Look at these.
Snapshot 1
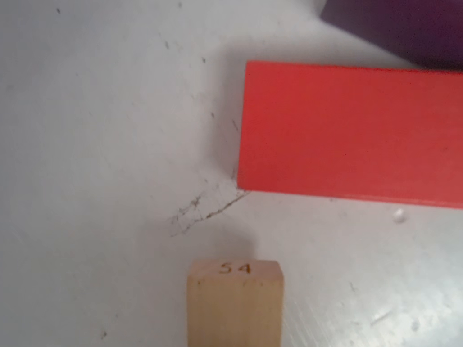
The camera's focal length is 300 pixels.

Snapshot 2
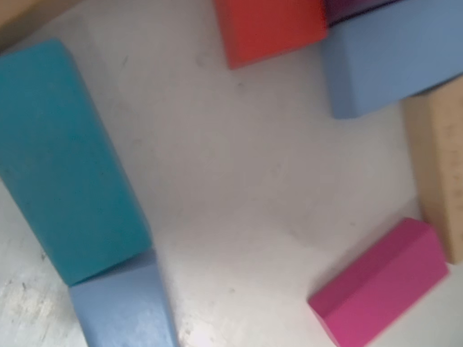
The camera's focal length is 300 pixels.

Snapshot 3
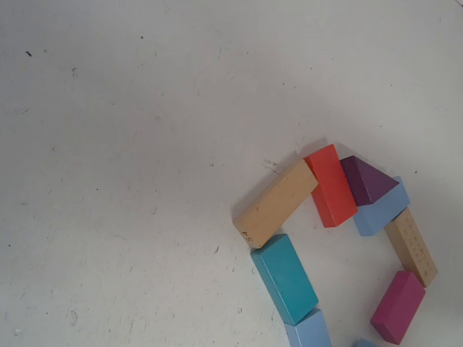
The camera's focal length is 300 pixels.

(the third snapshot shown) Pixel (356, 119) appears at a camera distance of 32.5cm.
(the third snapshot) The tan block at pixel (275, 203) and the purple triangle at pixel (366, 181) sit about 8.4cm from each other.
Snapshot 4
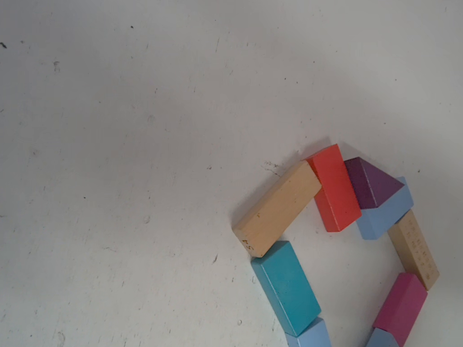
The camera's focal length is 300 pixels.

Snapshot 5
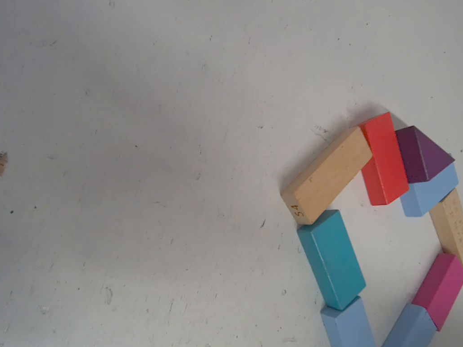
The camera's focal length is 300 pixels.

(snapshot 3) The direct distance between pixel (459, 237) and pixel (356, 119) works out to 18.9cm.
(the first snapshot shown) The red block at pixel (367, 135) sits 7.8cm from the camera.
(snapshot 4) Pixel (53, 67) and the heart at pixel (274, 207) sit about 16.5cm from each other.
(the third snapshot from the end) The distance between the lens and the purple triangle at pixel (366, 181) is 26.6cm.
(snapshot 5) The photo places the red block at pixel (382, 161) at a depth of 24.8cm.
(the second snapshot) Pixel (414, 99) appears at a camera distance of 13.1cm.
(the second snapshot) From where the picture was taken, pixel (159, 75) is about 10.0cm away.
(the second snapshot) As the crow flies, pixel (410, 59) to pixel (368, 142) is 3.1cm.
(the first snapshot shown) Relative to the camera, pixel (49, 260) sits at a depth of 9.4cm.
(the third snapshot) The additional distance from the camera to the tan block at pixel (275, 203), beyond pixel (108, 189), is 4.8cm.
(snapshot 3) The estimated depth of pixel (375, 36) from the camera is 36.2cm.
